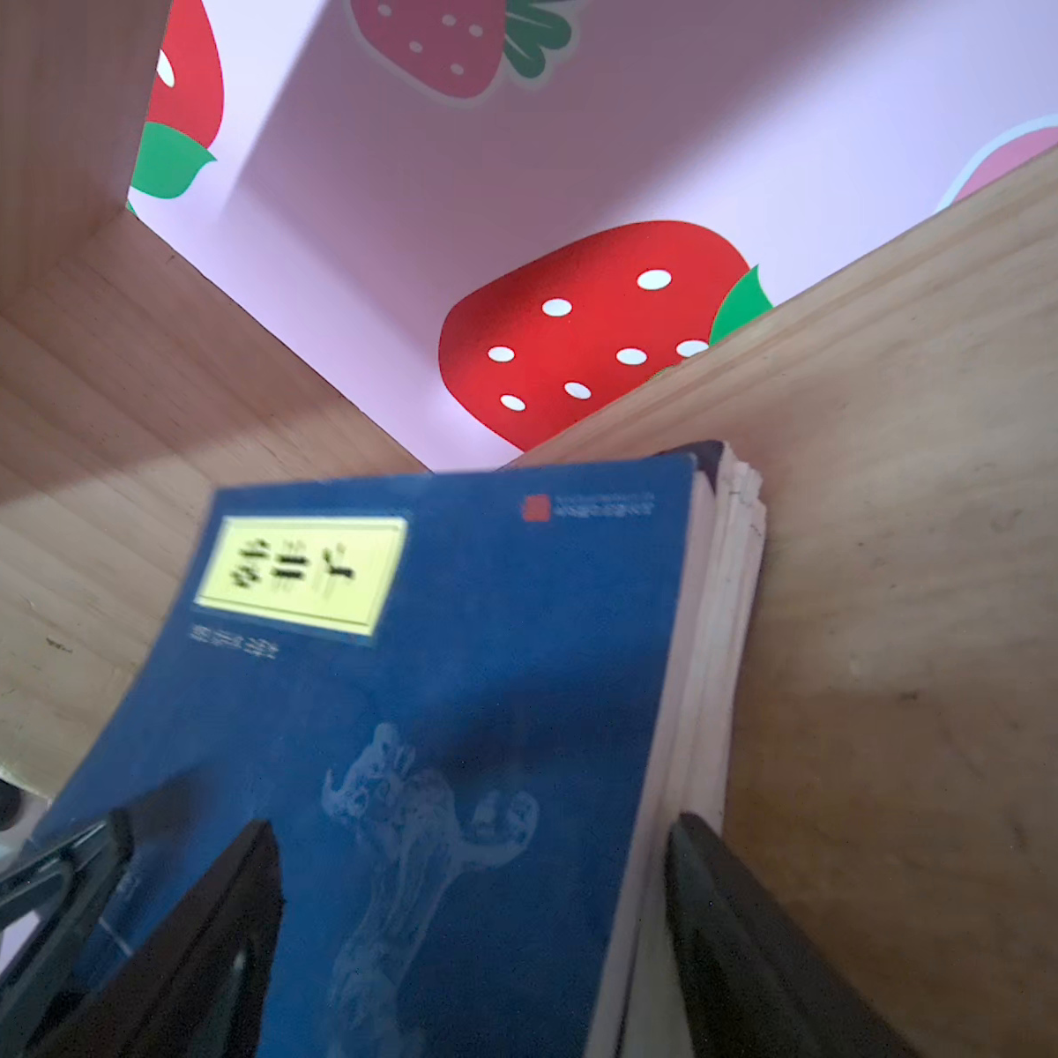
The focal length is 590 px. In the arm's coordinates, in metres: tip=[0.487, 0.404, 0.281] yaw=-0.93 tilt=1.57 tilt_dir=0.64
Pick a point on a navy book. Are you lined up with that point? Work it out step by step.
Navy book: at (397, 689)
Going straight down, the gripper lands at: (545, 906)
Offset right in the image ~ -0.021 m
Offset up in the image ~ 0.052 m
Image right, in the arm's axes = (cos(yaw), sin(yaw)) = (cos(-0.93), sin(-0.93)) = (0.598, -0.802)
Image up, in the arm's axes = (-sin(yaw), cos(yaw)) = (0.802, 0.598)
Move = offset right * image right + offset up * image up = -0.021 * (0.598, -0.802) + 0.052 * (0.802, 0.598) = (0.029, 0.048) m
Target = tip + move = (0.487, 0.404) + (0.029, 0.048) = (0.516, 0.452) m
Distance to move = sqrt(0.029**2 + 0.048**2) = 0.056 m
Lined up (within 0.02 m)? 0.056 >= 0.02, so no
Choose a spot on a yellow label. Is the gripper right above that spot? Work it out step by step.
Yellow label: at (302, 570)
Going straight down, the gripper lands at: (545, 906)
Offset right in the image ~ -0.046 m
Offset up in the image ~ 0.103 m
Image right, in the arm's axes = (cos(yaw), sin(yaw)) = (cos(-0.93), sin(-0.93)) = (0.598, -0.802)
Image up, in the arm's axes = (-sin(yaw), cos(yaw)) = (0.802, 0.598)
Move = offset right * image right + offset up * image up = -0.046 * (0.598, -0.802) + 0.103 * (0.802, 0.598) = (0.055, 0.098) m
Target = tip + move = (0.487, 0.404) + (0.055, 0.098) = (0.542, 0.502) m
Distance to move = sqrt(0.055**2 + 0.098**2) = 0.112 m
Lined up (within 0.02 m)? 0.112 >= 0.02, so no
